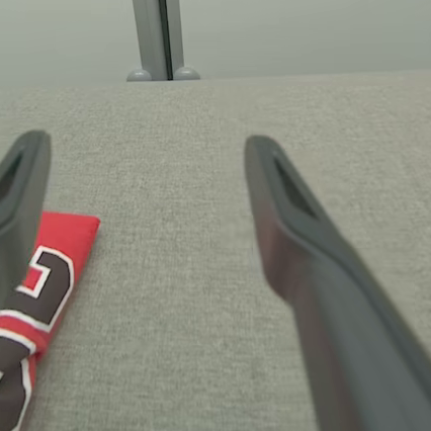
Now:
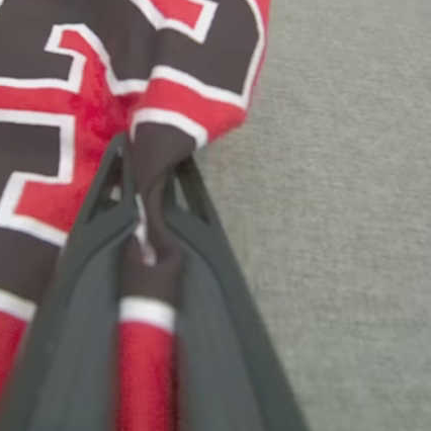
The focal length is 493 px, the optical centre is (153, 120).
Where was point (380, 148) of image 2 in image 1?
out of view
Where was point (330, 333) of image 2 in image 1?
out of view
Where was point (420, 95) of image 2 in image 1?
out of view
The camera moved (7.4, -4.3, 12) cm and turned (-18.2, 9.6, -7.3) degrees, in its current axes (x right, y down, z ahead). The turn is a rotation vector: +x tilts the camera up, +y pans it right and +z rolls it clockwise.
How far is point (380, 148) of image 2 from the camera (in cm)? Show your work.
Same point in image 1: out of view, so can't triangulate
Estimated depth ≈ 17.2 cm
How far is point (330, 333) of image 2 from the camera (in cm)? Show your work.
Same point in image 1: out of view, so can't triangulate
Estimated depth ≈ 12.7 cm
